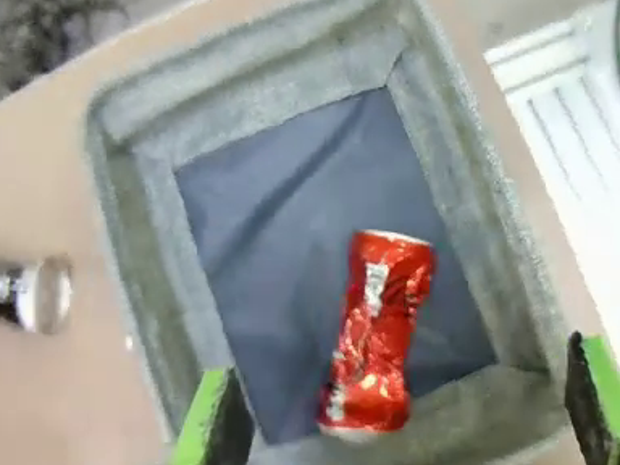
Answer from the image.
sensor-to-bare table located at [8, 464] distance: 40.8 centimeters
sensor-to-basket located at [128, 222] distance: 36.1 centimeters
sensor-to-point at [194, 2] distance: 42.6 centimeters
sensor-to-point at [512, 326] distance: 35.6 centimeters
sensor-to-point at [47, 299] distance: 38.6 centimeters
